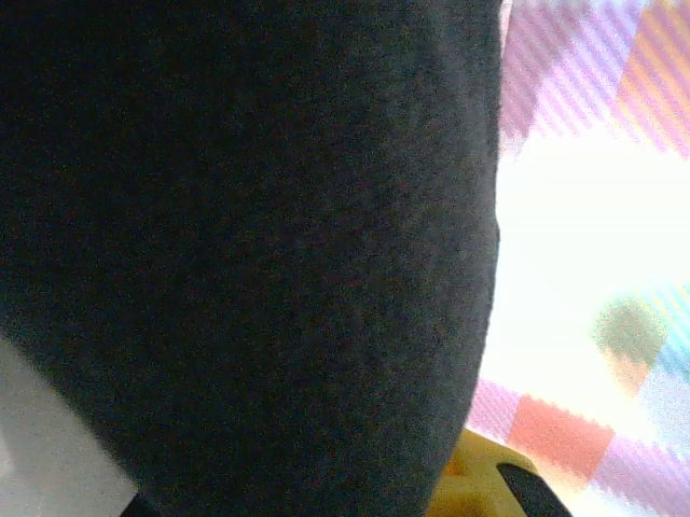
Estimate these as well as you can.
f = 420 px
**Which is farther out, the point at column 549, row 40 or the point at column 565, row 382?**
The point at column 565, row 382.

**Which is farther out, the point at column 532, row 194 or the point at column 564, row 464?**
The point at column 564, row 464.

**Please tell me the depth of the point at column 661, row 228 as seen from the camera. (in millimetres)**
303 millimetres.

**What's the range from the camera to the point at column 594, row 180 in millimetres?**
311 millimetres.

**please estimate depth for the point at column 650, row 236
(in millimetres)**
309 millimetres.

